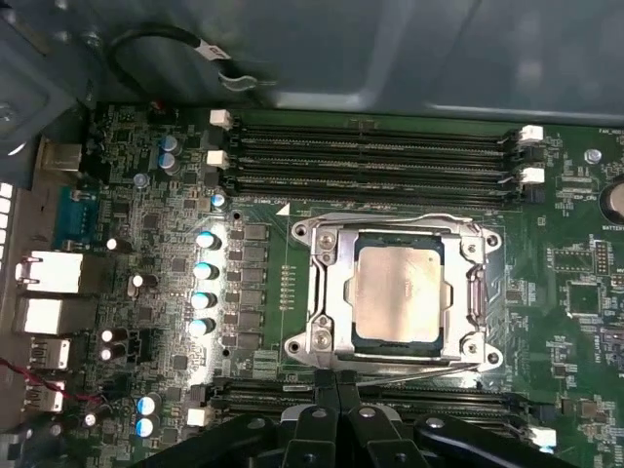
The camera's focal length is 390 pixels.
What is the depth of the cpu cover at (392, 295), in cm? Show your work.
Actual size ≈ 8.2 cm
Edge pixels: (309, 295), (484, 296)
Size in pixels = √((484 - 309)² + (296 - 295)²) = 175 px
Depth = focal length · actual size / size in pixels = 390 · 8.2 / 175 = 18.3 cm
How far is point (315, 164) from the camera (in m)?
0.193
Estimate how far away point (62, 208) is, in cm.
18.1
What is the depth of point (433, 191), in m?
0.191
